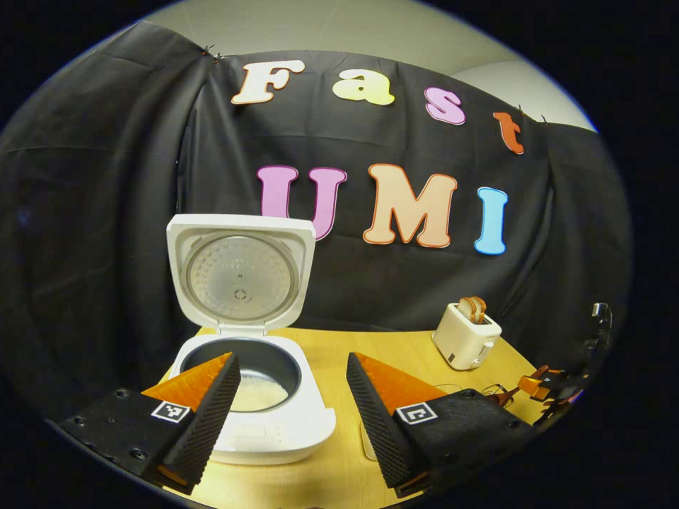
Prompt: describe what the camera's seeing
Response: A two-fingered gripper faces an open white rice cooker and a toaster on a wooden table, with colourful letters on a black curtain behind.

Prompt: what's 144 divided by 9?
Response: 16

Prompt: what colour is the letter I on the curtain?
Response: blue

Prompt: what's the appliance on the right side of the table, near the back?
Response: a toaster

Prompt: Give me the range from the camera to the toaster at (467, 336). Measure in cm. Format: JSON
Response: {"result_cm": 48.0}

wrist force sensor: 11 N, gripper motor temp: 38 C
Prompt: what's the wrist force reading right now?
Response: The wrist force sensor reads 11 N.

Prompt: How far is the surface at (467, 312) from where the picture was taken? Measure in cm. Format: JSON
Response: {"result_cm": 52.5}

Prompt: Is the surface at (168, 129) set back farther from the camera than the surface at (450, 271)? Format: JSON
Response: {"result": false}

